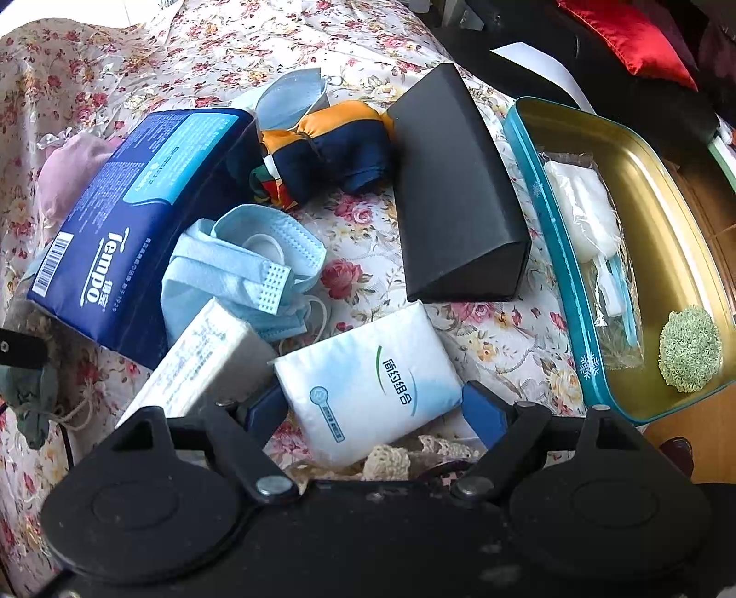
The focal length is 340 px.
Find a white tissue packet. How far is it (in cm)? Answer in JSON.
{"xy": [359, 389], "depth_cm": 12.9}
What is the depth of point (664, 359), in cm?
17.9
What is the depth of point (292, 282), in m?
0.142
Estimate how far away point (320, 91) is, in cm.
20.7
